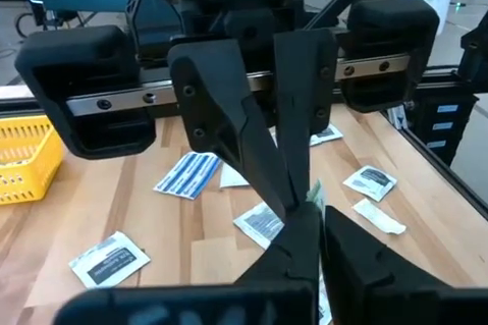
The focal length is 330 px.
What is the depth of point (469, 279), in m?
0.30
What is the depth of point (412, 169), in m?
0.44
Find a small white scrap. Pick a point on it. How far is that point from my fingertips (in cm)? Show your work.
Where the fingertips would meet: at (322, 218), depth ≈ 11.0 cm
Small white scrap: at (387, 224), depth ≈ 34.9 cm
Ahead = object depth - fingertip depth = 34.9 - 11.0 = 23.9 cm
Right of the fingertips ≈ 9.1 cm
Down from the fingertips ≈ 4.9 cm
Total distance = sqrt(ahead^2 + right^2 + down^2) = sqrt(23.9^2 + 9.1^2 + 4.9^2) = 26.0 cm
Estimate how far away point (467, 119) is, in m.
0.68
